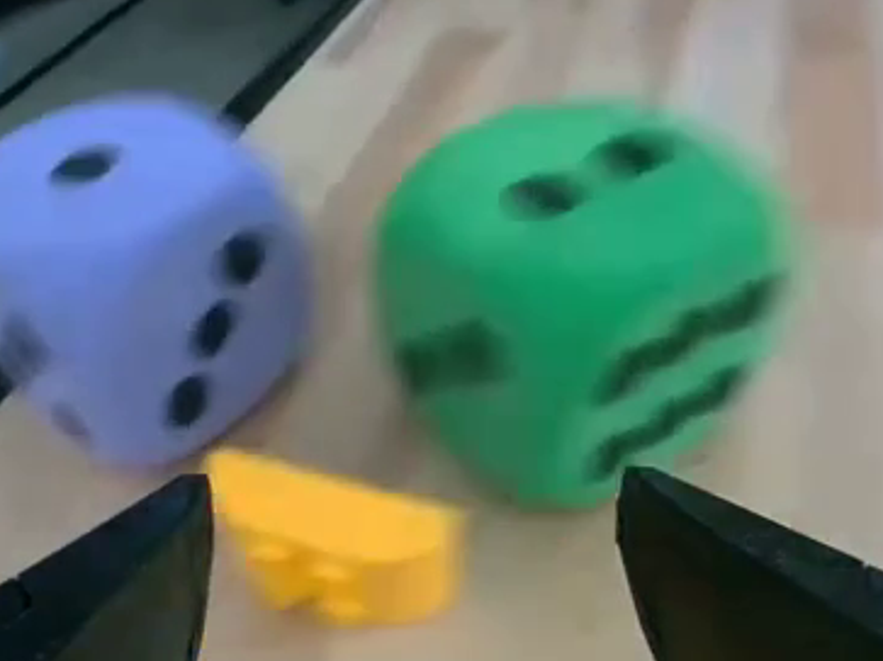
Question: Edge to edge, how wide is the green die?
[a] 2.4 cm
[b] 10.1 cm
[c] 1.2 cm
[d] 4.9 cm
Answer: b

